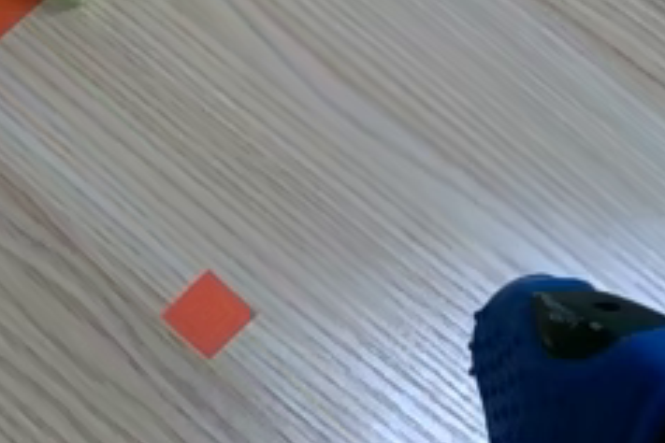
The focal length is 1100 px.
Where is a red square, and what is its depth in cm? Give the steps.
Location: (209, 312)
Edges: (181, 341), (231, 291)
Apparent size = sqrt((231 - 181)^2 + (341 - 291)^2) = 71 px
Real size ≈ 2.0 cm
Distance = focal length * real size / apparent size = 1100 * 2.0 / 71 = 31.0 cm
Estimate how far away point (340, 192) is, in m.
0.331
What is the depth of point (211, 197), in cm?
32.7
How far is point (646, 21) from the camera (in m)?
0.361
